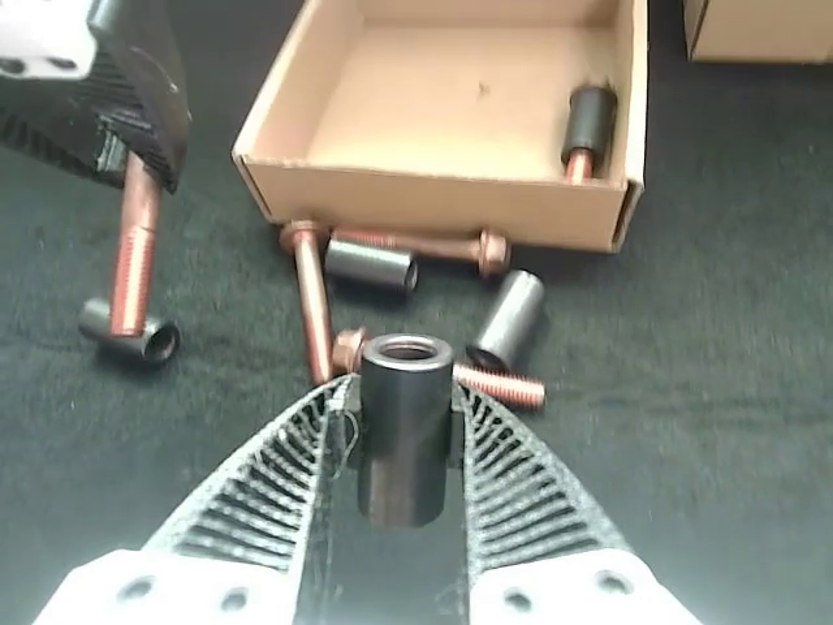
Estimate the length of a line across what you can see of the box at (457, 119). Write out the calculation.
True size: about 15.1 cm
Endpoints: (249, 112), (644, 126)
Size in the image = sqrt((644 - 249)^2 + (126 - 112)^2) = 395 px
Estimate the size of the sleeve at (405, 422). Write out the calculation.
True size: about 4.0 cm
Endpoints: (402, 527), (409, 334)
Size in the image = sqrt((409 - 402)^2 + (527 - 334)^2) = 193 px
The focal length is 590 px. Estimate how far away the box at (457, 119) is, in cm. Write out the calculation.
Depth = focal length * true size / size in the image = 590 * 15.1 / 395 = 22.6 cm
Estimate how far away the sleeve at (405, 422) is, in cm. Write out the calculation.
Depth = focal length * true size / size in the image = 590 * 4.0 / 193 = 12.2 cm
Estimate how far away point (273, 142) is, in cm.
24.5
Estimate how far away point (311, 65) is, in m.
0.275
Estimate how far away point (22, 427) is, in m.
0.231
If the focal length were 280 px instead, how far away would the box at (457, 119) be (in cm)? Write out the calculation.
Depth = focal length * true size / size in the image = 280 * 15.1 / 395 = 10.7 cm
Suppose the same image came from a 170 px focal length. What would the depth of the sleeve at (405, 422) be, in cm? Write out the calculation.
Depth = focal length * true size / size in the image = 170 * 4.0 / 193 = 3.5 cm
